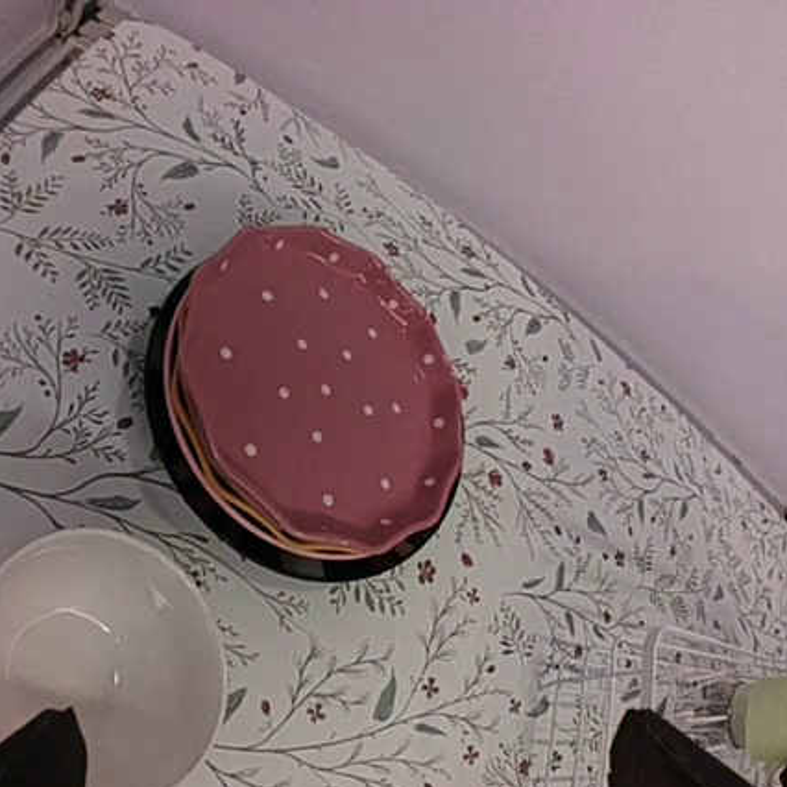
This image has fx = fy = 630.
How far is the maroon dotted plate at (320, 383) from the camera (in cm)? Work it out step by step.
Physical span ~ 19.1 cm
Edges: (258, 230), (385, 549)
Span in pixels = sqrt((385 - 258)**2 + (549 - 230)**2) = 343 px
Distance from the camera = focal length * physical span / span in pixels = 630 * 19.1 / 343 = 35.1 cm
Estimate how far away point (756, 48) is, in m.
0.34
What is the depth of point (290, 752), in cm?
33.0
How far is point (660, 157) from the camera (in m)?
0.46
